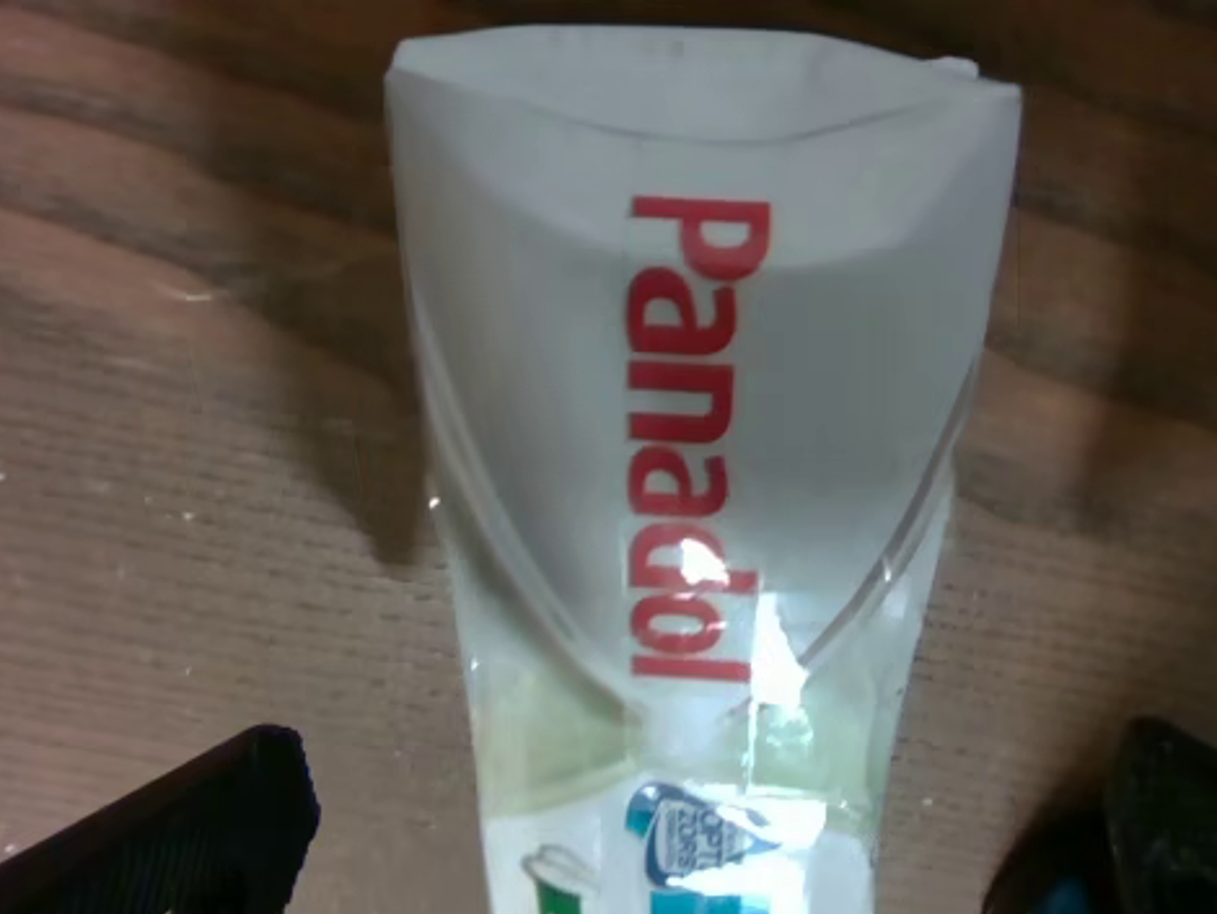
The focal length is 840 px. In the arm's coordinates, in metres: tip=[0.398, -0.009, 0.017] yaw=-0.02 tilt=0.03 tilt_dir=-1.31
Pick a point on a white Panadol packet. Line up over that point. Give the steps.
White Panadol packet: pixel (703, 198)
Going straight down, the gripper lands at: (681, 765)
Error right in the picture ≈ 0.001 m
Error up in the picture ≈ 0.063 m
Picture right, in the arm's axes = (cos(yaw), sin(yaw)) = (cos(-0.02), sin(-0.02)) = (1.000, -0.020)
Picture up, in the arm's axes = (-sin(yaw), cos(yaw)) = (0.020, 1.000)
Move = error right × picture right + error up × picture up = 0.001 × (1.000, -0.020) + 0.063 × (0.020, 1.000) = (0.002, 0.063) m
New position = tip + move = (0.398, -0.009) + (0.002, 0.063) = (0.400, 0.054) m
Length of the move = √(0.002² + 0.063²) = 0.063 m
Lined up before the move (within 0.02 m)? 0.063 ≥ 0.02, so no
